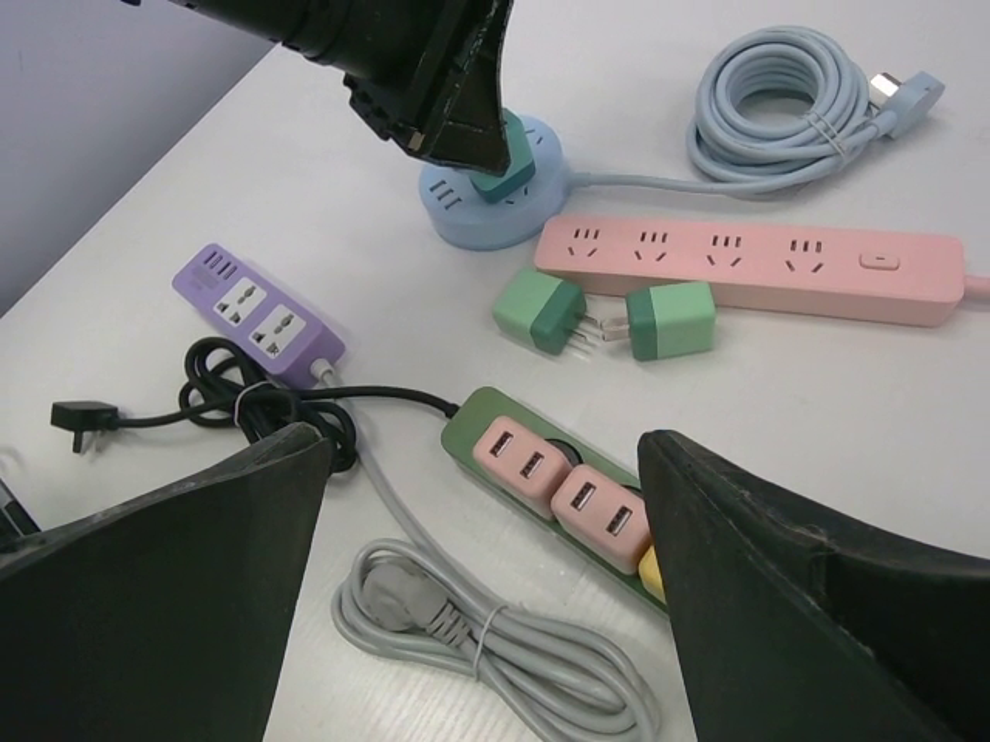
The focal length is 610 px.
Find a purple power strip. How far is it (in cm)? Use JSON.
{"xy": [276, 331], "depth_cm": 41.4}
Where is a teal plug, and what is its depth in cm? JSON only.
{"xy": [542, 308], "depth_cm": 36.5}
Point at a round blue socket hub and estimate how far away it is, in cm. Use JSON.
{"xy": [472, 223], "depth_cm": 41.2}
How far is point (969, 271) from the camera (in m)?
0.330
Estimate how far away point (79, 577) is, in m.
0.063
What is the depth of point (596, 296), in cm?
38.8
